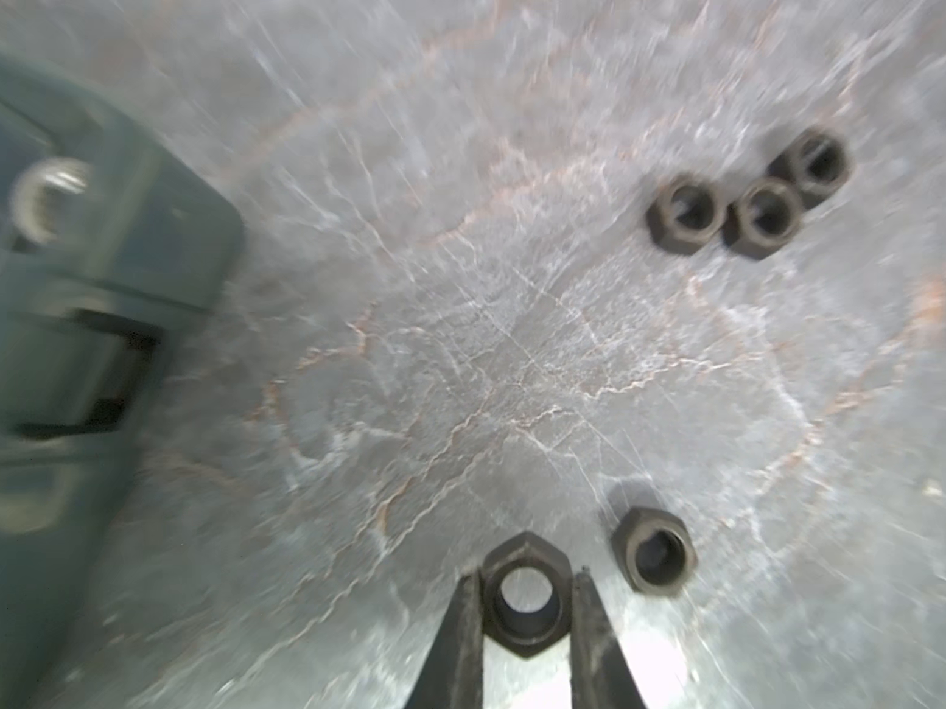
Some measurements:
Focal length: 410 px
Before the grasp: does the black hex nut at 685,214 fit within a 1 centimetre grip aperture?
nope
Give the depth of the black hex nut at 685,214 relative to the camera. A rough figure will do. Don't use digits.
fourteen centimetres
